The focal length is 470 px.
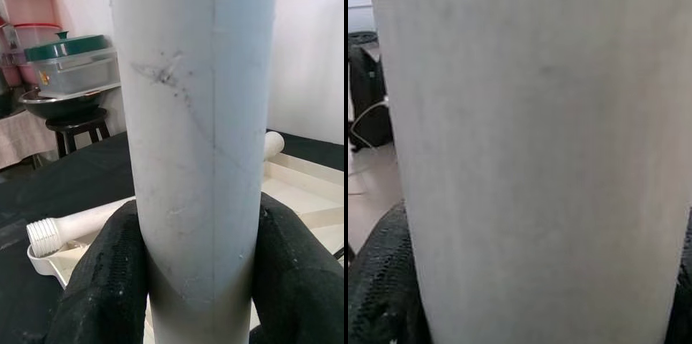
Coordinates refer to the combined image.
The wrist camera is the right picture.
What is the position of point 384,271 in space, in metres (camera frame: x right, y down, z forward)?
(-0.019, 0.014, 0.065)

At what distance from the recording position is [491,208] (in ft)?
0.173

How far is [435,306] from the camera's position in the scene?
6.2 centimetres

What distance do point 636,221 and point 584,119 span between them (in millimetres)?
13

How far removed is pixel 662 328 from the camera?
6.5 cm

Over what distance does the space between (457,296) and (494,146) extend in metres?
0.020

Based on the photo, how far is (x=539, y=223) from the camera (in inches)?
2.07

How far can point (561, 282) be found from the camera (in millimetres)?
54

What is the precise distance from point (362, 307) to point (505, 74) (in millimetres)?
35

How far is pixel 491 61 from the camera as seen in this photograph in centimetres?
5.2

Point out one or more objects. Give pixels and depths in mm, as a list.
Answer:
- leg (548, 166): 52 mm

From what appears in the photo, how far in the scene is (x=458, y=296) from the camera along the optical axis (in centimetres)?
5.8

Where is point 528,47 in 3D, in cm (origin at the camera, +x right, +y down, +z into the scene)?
(0.1, -1.4, 5.1)

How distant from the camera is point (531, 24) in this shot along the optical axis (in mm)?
51
